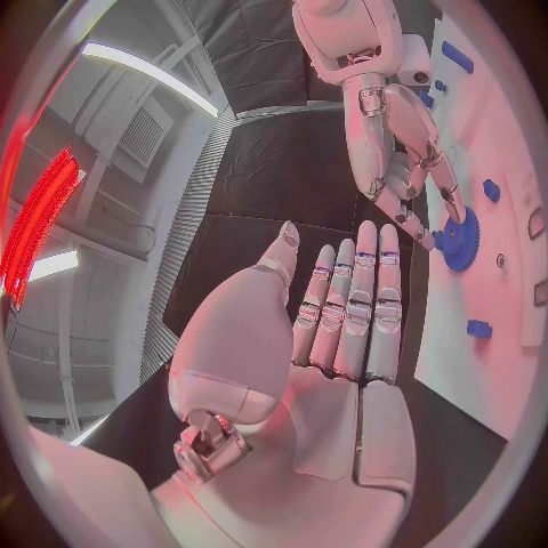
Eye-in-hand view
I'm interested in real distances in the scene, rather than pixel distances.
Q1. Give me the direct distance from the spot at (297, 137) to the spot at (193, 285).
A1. about 104.6 cm

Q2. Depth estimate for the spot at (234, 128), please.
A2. about 112.8 cm

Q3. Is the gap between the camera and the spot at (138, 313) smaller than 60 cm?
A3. no

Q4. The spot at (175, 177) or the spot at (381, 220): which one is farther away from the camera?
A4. the spot at (175, 177)

